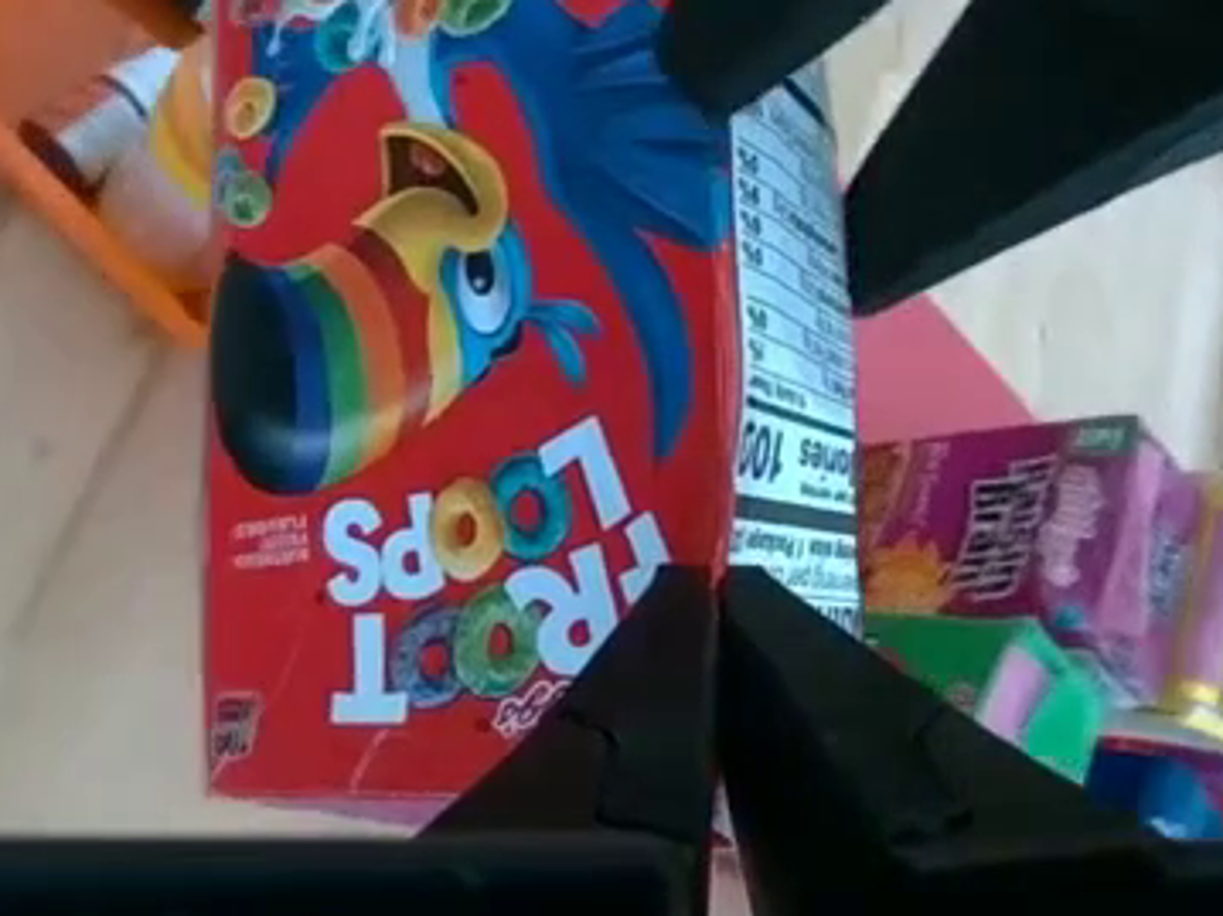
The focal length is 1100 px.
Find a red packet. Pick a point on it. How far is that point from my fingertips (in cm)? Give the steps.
Where the fingertips would meet: at (708, 608), depth ≈ 10.9 cm
Red packet: at (536, 366), depth ≈ 12.0 cm
Ahead = object depth − fingertip depth = 12.0 − 10.9 = 1.1 cm
Right of the fingertips ≈ -1.8 cm
Down from the fingertips ≈ -2.4 cm
Distance = √(ahead² + right² + down²) = √(1.1² + (-1.8)² + (-2.4)²) = 3.2 cm
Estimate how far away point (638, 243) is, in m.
0.117
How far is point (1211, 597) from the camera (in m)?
0.307
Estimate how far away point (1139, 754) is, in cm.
29.8
